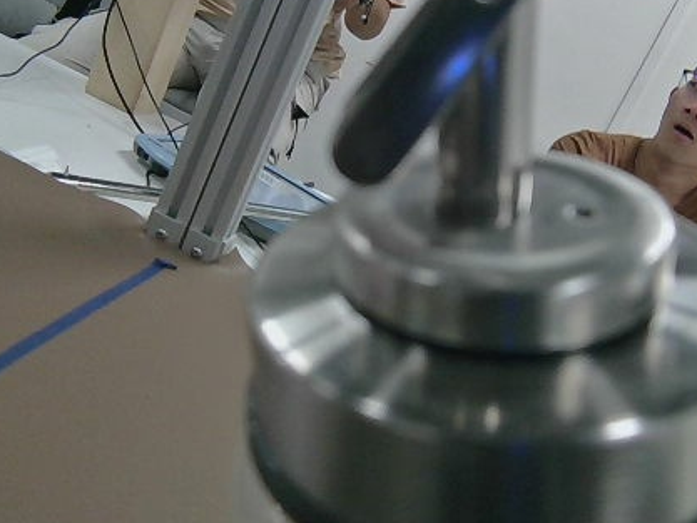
<question>From the camera, how far is point x=124, y=256?</question>
<answer>60.1 centimetres</answer>
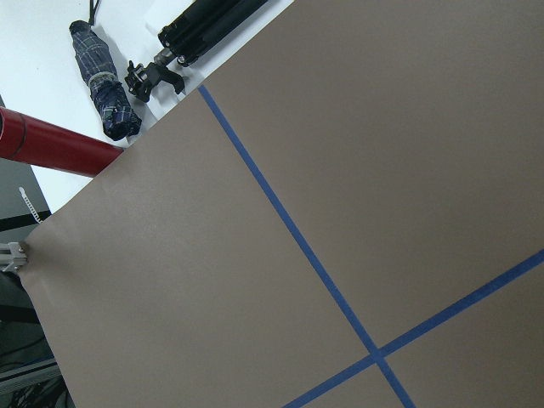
<question>From the camera, how far is point x=365, y=75?</question>
<answer>45.9 centimetres</answer>
